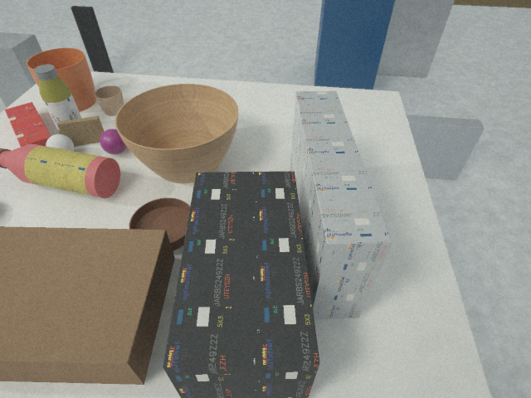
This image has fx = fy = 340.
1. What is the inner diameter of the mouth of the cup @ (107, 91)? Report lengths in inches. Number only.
1.8
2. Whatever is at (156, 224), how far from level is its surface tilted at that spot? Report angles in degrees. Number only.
0
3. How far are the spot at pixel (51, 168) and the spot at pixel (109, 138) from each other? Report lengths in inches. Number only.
4.1
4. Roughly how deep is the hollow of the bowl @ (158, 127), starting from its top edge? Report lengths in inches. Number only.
3.6
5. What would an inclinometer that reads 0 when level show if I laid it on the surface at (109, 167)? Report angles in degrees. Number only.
90
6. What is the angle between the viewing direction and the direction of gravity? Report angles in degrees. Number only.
44
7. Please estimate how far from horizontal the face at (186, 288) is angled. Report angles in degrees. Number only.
0
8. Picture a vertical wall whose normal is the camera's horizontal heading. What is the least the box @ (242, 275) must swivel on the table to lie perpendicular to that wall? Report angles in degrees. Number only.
2
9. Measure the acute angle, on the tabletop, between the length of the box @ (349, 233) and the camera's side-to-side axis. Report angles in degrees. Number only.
88
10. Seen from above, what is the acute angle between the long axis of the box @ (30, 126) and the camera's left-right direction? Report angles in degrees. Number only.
53
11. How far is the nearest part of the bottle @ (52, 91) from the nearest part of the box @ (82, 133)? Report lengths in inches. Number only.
0.7
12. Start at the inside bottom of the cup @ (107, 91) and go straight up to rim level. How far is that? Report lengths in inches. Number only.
1.6
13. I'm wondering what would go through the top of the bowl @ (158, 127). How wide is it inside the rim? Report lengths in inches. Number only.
6.9
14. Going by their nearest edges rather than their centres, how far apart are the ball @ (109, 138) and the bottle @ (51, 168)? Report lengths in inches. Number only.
1.6
